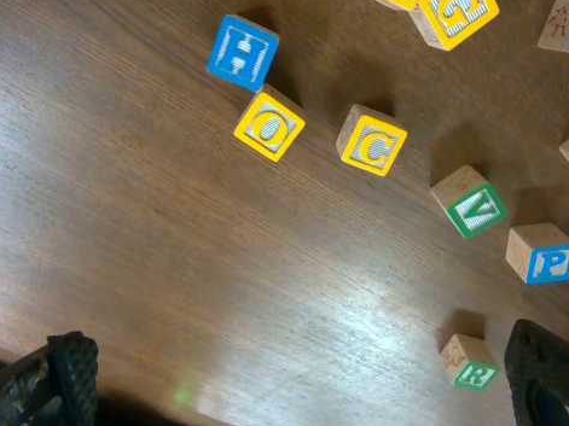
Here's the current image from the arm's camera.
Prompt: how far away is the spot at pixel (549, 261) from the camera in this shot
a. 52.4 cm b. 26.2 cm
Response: b

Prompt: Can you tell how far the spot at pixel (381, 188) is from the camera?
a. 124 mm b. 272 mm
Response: b

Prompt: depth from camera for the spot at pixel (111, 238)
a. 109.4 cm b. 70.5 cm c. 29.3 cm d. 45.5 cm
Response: c

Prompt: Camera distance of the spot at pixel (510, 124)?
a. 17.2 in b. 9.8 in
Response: b

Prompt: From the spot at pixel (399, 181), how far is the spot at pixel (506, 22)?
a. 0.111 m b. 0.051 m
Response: a

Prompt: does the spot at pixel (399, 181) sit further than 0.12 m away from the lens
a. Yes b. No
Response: a

